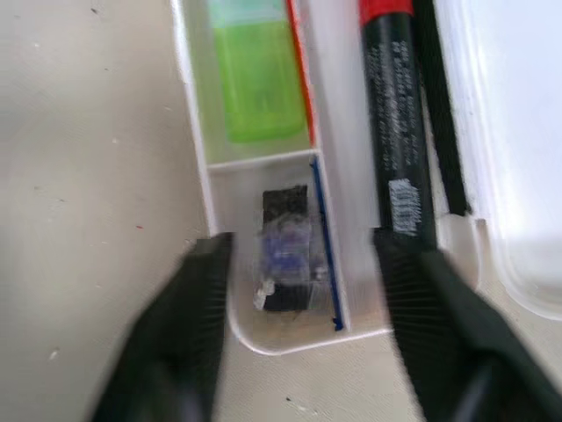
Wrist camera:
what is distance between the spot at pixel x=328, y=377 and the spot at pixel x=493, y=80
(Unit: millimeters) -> 123
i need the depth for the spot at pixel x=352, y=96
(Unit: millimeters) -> 129
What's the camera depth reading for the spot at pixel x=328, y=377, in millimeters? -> 132
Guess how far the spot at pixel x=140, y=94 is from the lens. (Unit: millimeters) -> 131
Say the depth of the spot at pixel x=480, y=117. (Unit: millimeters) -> 123
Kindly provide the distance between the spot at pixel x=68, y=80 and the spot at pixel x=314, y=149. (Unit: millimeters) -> 96
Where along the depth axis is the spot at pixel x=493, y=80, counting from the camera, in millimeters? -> 120
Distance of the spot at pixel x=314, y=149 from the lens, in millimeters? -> 120
